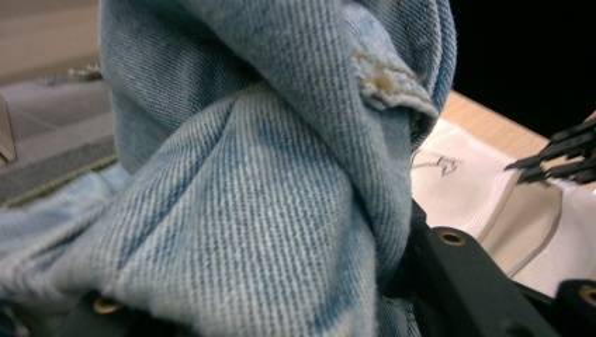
By what amount is pixel [65, 79] deeper than pixel [539, 253]?
51.0 in
By what amount is pixel [69, 94] deeper than pixel [489, 195]?
45.9 in
By what amount is pixel [530, 195] deeper than pixel [537, 284]?
3.2 in
How far back from the lens is pixel [568, 191]?
19.4 in
How far is it from pixel [537, 284] over to pixel [568, 191]?
8.0 in
I need the actual distance from pixel [530, 195] to pixel [65, 79], not the on-screen one.
85.0 in
